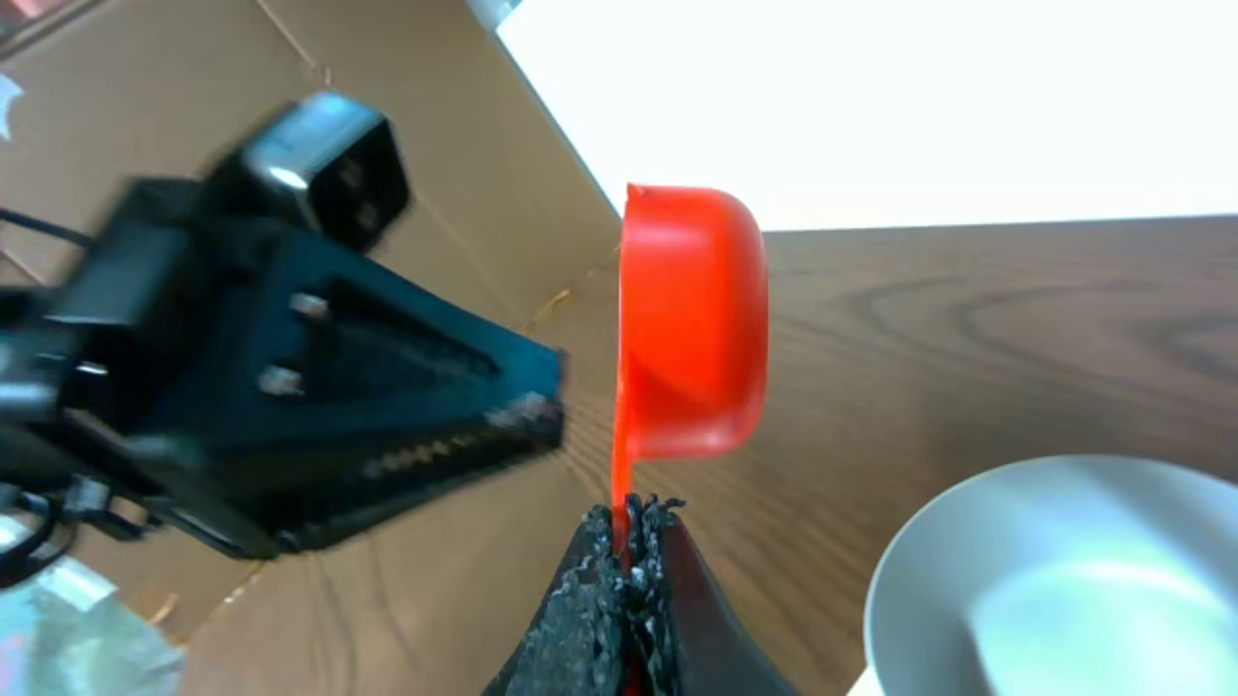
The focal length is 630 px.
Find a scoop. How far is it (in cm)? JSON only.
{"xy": [693, 277], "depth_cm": 10.2}
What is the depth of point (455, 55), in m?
0.84
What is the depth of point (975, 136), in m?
0.45
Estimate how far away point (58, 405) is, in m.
0.11
